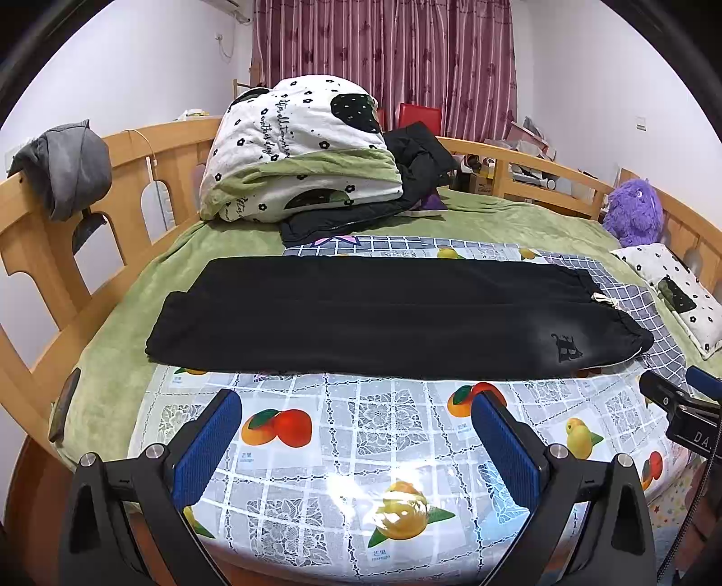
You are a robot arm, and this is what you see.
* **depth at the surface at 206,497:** 213 millimetres
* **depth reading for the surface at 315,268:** 538 millimetres
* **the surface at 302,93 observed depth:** 630 millimetres
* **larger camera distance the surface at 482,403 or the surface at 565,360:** the surface at 565,360
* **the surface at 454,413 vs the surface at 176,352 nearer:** the surface at 454,413
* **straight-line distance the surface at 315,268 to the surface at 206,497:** 437 millimetres
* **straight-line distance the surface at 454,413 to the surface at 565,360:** 222 millimetres
